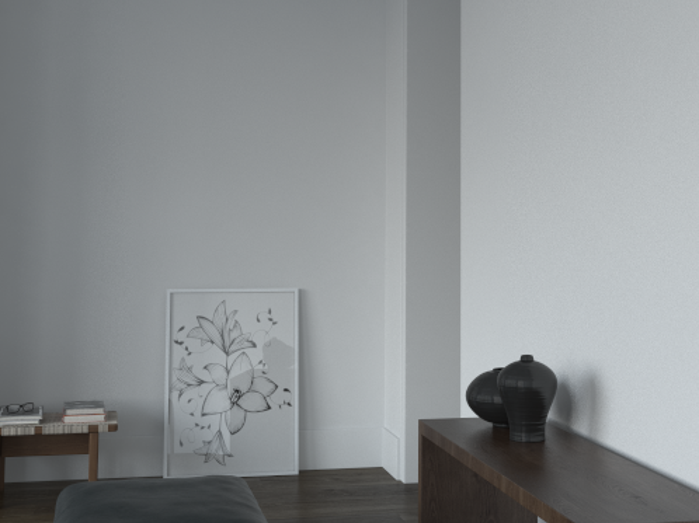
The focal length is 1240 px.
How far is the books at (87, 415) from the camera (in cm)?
555.5
